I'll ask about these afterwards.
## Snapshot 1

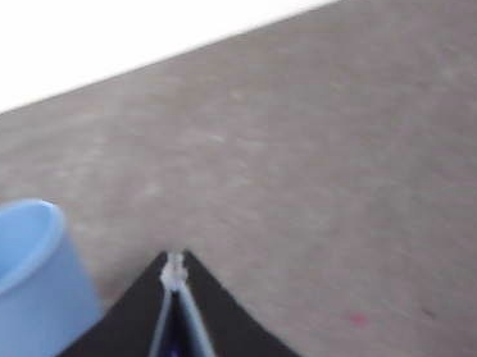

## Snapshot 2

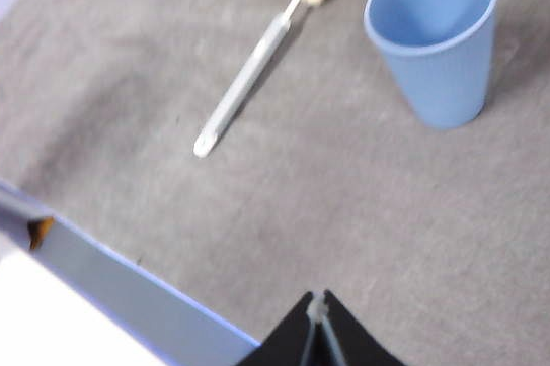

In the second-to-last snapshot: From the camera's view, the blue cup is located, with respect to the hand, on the left.
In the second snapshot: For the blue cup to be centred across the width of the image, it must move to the left.
